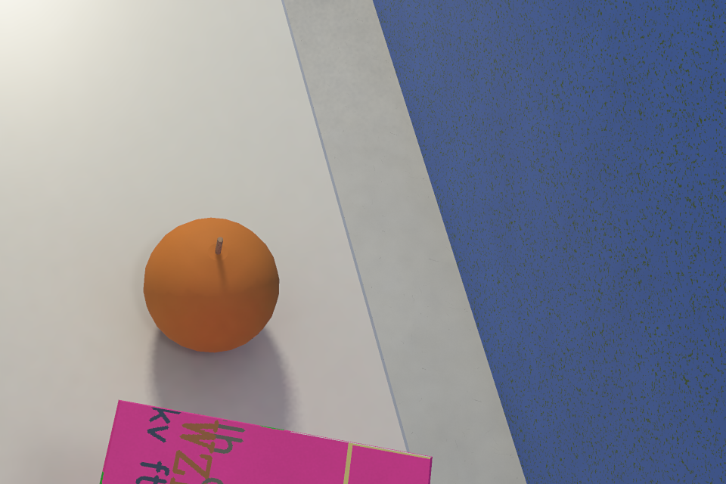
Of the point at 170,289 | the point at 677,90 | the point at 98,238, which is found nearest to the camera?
the point at 170,289

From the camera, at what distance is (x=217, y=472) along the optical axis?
17.72 inches

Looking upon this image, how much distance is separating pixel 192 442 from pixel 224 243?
7.22 inches

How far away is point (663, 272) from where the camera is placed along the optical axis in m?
1.045

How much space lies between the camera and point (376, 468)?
46.1cm

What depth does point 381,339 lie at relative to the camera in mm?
1396

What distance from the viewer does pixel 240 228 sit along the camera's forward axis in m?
0.639

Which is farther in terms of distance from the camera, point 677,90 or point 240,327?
point 677,90

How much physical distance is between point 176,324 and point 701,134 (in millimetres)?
476

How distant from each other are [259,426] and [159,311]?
0.177 metres

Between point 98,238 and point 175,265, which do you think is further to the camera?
point 98,238

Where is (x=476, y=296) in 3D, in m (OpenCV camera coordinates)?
(0.111, 0.052, 1.414)

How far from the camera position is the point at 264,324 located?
25.17 inches

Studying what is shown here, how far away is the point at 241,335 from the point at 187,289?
0.033 m

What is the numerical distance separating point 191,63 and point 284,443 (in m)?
0.332

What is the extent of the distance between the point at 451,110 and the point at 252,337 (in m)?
0.816

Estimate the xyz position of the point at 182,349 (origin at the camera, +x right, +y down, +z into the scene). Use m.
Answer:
(-0.081, 0.049, 0.657)

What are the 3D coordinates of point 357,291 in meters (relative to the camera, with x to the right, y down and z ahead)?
(-0.003, 0.023, 0.691)

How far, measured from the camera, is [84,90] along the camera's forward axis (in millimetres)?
725

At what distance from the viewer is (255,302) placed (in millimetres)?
626

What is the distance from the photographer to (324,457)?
45.9 cm

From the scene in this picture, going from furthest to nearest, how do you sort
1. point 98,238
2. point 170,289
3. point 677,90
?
1. point 677,90
2. point 98,238
3. point 170,289
